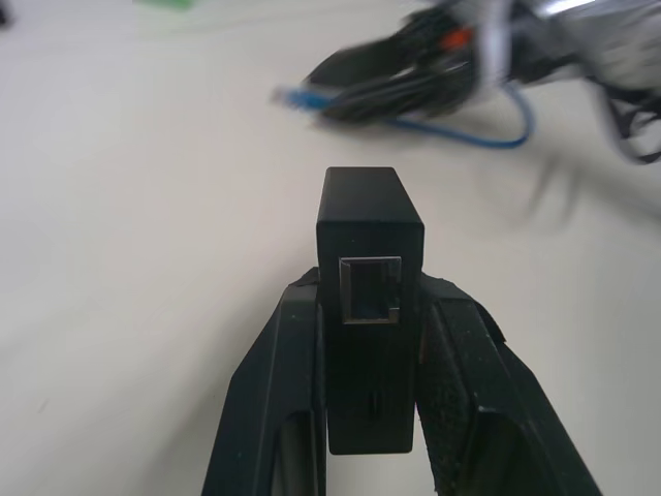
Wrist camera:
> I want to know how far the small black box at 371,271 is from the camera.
~78 millimeters.
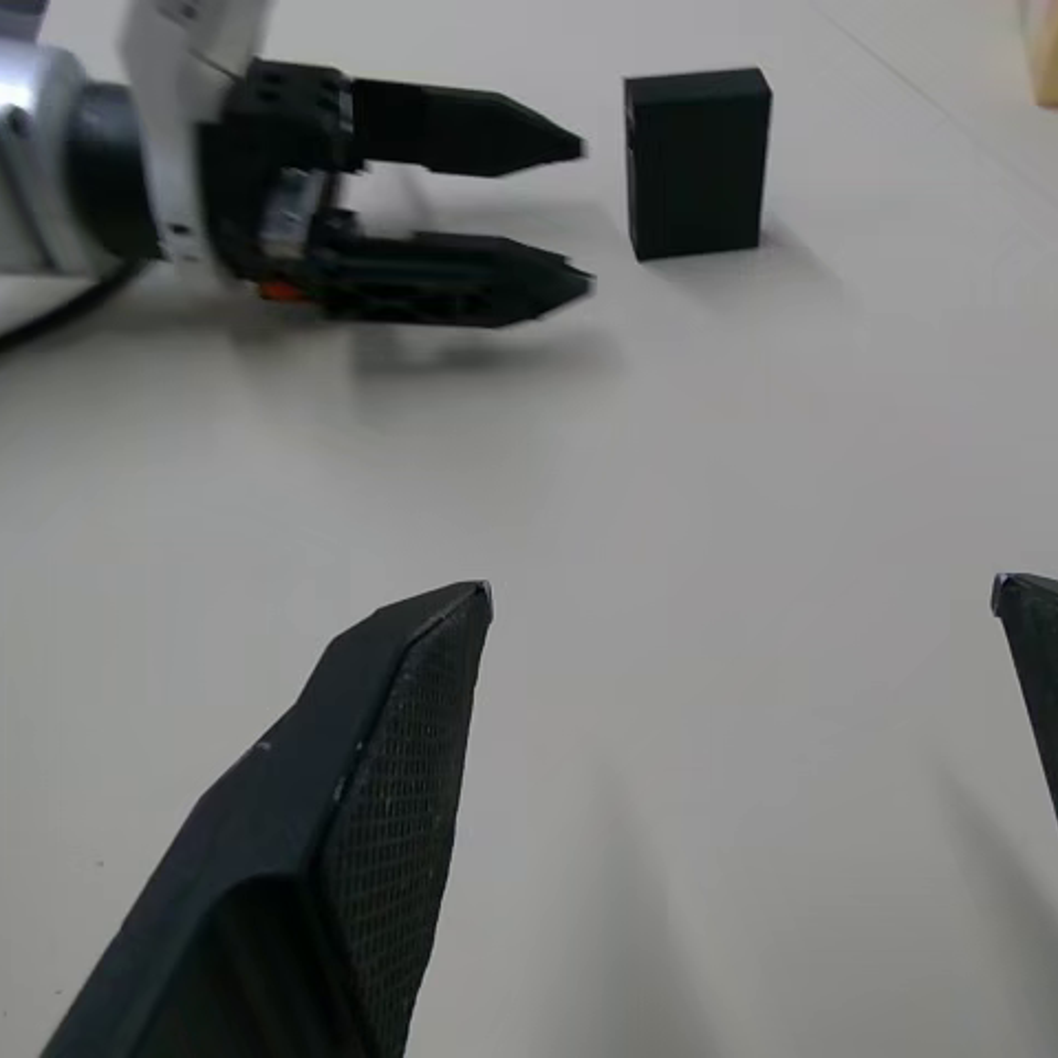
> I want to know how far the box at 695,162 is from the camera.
~286 millimeters.
